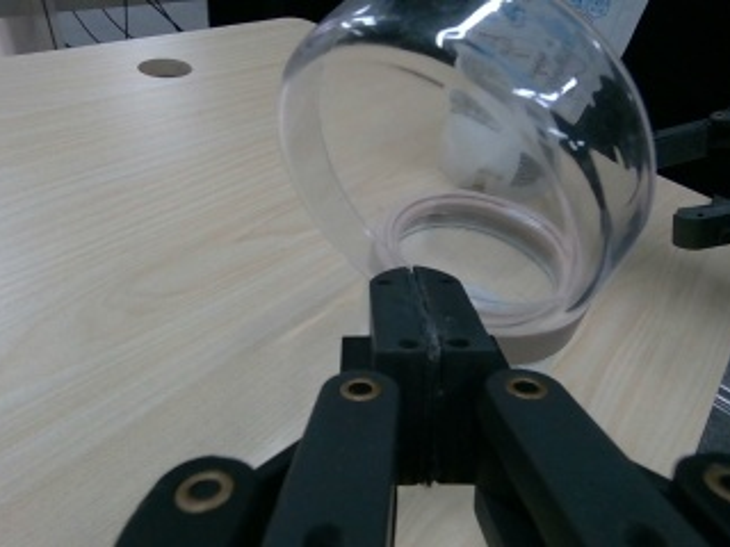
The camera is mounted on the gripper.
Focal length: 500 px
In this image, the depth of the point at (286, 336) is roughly 25 centimeters.
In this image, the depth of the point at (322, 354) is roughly 25 centimeters.
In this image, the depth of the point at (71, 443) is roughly 19 centimeters.
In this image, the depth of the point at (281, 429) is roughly 21 centimeters.
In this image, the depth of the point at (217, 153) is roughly 37 centimeters.
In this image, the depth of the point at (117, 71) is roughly 45 centimeters.
